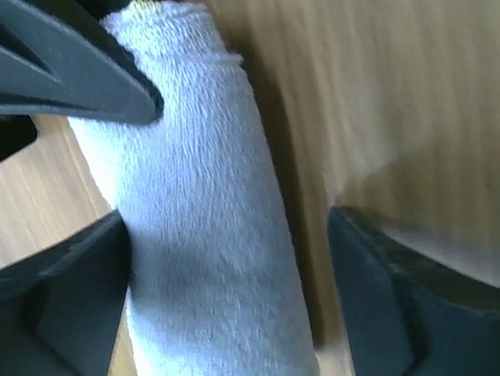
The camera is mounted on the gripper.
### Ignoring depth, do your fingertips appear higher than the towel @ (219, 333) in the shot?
yes

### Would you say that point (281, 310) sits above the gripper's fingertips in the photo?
no

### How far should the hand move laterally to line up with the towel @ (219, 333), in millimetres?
left by 3 mm

